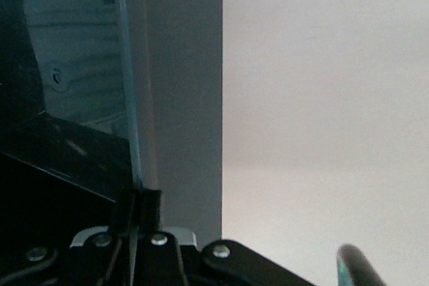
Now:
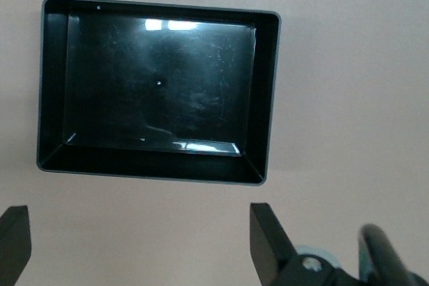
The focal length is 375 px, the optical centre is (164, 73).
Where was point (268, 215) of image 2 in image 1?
on the gripper
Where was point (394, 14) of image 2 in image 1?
out of view
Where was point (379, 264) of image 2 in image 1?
on the gripper
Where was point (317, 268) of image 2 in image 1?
on the gripper
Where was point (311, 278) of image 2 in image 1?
on the gripper
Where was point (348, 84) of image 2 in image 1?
out of view
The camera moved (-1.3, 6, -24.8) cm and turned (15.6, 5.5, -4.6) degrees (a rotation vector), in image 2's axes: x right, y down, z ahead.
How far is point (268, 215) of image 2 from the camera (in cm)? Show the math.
Same point in image 1: it moves with the camera, so can't triangulate
Depth by eye ≈ 13.4 cm
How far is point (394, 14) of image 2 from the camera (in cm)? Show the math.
Same point in image 1: out of view, so can't triangulate
Depth by eye ≈ 58.9 cm
